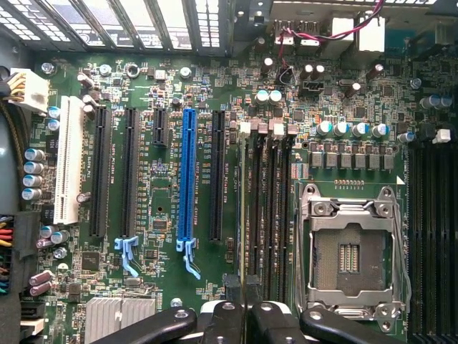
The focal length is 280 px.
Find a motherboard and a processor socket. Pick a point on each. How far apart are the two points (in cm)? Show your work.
Motherboard: at (164, 286), depth: about 19.8 cm
Processor socket: at (351, 251), depth: about 20.0 cm
Difference in the image plane: about 13.4 cm
Depth difference = 20.0 - 19.8 = 0.2 cm
Total distance = sqrt(difference in the image plane^2 + depth difference^2) = sqrt(13.4^2 + 0.2^2) = 13.4 cm
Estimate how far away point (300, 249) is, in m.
0.199
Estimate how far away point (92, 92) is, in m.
0.203
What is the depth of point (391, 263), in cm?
19.9
